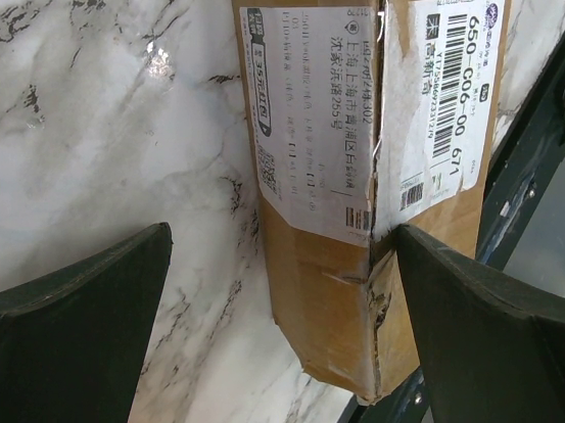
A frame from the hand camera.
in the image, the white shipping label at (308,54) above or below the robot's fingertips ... above
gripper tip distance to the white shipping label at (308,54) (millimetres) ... 65
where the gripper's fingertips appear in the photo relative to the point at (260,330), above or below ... above
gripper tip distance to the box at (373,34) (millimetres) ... 78
